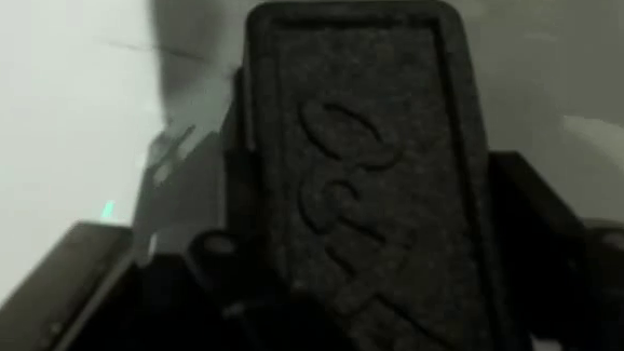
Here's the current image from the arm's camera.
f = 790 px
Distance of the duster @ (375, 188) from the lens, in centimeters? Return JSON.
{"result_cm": 15.3}
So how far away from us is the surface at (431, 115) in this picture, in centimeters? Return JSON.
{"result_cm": 16.1}
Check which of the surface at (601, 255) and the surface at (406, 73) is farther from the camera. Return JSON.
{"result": "surface at (406, 73)"}
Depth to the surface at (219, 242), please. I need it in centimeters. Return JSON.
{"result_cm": 12.3}
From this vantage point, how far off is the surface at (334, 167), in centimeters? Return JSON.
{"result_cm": 15.4}
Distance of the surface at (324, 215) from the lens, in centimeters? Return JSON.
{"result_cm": 14.9}
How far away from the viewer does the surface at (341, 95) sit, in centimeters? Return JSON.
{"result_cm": 16.0}
